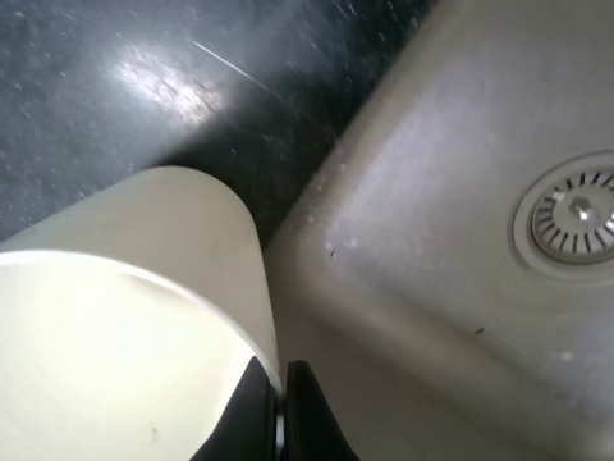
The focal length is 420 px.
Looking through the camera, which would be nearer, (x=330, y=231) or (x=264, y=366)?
(x=264, y=366)

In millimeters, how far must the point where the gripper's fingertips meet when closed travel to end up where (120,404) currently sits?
53

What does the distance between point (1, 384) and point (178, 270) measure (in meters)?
0.064

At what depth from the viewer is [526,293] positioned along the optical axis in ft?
0.536

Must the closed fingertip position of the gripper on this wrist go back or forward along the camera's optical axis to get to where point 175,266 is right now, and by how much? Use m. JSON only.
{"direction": "back", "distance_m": 0.021}

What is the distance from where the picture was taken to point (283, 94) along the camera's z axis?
0.136 metres

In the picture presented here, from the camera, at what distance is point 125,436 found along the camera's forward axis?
0.112m

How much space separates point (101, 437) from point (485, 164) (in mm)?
141

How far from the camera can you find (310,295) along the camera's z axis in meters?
0.174

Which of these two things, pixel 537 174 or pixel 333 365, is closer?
pixel 537 174

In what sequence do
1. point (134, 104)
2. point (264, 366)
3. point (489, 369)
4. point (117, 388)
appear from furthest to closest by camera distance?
point (489, 369), point (134, 104), point (117, 388), point (264, 366)

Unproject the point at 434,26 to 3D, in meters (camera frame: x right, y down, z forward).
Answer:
(0.036, -0.059, 0.123)

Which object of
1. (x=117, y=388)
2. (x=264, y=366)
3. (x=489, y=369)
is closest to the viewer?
(x=264, y=366)

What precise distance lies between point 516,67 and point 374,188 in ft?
0.180

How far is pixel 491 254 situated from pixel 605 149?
4.7 centimetres

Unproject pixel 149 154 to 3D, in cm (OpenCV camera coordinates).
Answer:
(-5.8, -2.8, 15.0)

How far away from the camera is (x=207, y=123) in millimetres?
142

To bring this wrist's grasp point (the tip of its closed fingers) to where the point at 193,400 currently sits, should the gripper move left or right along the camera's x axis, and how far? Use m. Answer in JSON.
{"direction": "left", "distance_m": 0.027}

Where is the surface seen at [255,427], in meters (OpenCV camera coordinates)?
(-0.009, 0.033, 0.069)

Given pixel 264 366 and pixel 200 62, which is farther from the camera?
pixel 200 62

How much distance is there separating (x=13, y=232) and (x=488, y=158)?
7.59 inches

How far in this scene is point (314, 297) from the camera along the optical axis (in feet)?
0.571

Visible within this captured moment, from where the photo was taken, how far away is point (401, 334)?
7.02 inches

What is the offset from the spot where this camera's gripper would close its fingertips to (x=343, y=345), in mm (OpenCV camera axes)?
(22, 15, 87)

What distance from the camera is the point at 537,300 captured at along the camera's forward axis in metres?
0.164

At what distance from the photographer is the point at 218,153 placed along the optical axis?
0.485 feet
